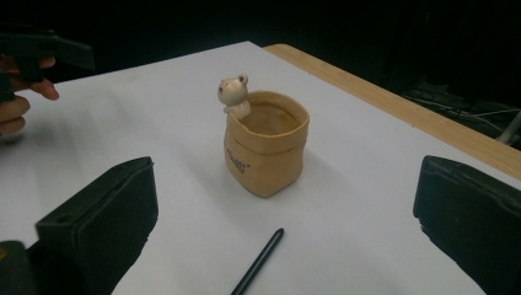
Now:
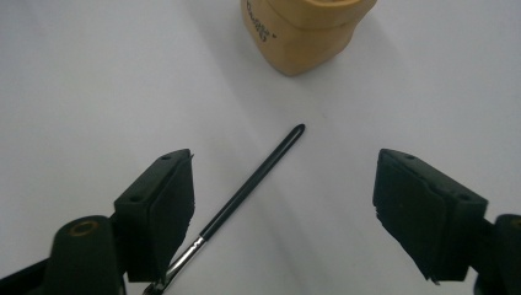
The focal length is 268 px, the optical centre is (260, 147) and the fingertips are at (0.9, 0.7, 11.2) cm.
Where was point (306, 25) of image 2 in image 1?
[266, 151]
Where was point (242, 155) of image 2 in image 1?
[234, 260]
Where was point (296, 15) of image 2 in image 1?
[258, 145]
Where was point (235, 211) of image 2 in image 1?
out of view
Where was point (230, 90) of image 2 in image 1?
[220, 213]
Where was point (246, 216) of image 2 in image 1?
out of view
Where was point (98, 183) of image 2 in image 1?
out of view
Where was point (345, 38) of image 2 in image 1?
[297, 164]
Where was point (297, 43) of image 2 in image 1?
[264, 166]
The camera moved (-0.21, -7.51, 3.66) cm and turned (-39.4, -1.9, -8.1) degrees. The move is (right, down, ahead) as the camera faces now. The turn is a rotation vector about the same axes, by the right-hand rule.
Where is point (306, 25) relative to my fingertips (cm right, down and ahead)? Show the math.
Same point in image 1: (266, 151)
Lens distortion: small
Corrected for the turn = (266, 151) rotated by (39.4, 1.9, 8.1) degrees = (293, -64)
Disparity in y = -64 − 25 = -89 px
Pixels from centre = -64 − 147 = -211 px
Depth = (focal length × move down − pixels from centre × move ahead) / disparity = (268 × (-7.51) − (-211) × 3.66) / (-89) = (-2012.68 − (-772.26)) / (-89) = -1240.42 / (-89) = 13.9 cm
Right of the camera = (x − centre x) × depth / focal length = (306 − 260) × 13.9 / 268 = 2.4 cm
Down from the camera = (y − centre y) × depth / focal length = (25 − 147) × 13.9 / 268 = -6.3 cm
Offset = (right, down, depth) − fingertips = (2.4, -6.3, 13.9) − (0.9, 0.7, 11.2) = (1.5, -7.0, 2.7) cm
Between the fingers? no
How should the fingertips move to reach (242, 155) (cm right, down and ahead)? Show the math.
Same point in image 1: (234, 260)
Lens distortion: small
Corrected for the turn = (234, 260) rotated by (39.4, 1.9, 8.1) degrees = (242, 64)
Disparity in y = 64 − 155 = -91 px
Pixels from centre = 64 − 147 = -83 px
Depth = (focal length × move down − pixels from centre × move ahead) / disparity = (268 × (-7.51) − (-83) × 3.66) / (-91) = (-2012.68 − (-303.78)) / (-91) = -1708.9 / (-91) = 18.8 cm
Right of the camera = (x − centre x) × depth / focal length = (242 − 260) × 18.8 / 268 = -1.3 cm
Down from the camera = (y − centre y) × depth / focal length = (155 − 147) × 18.8 / 268 = 0.6 cm
Offset = (right, down, depth) − fingertips = (-1.3, 0.6, 18.8) − (0.9, 0.7, 11.2) = (-2.2, -0.1, 7.6) cm
Between the fingers? no
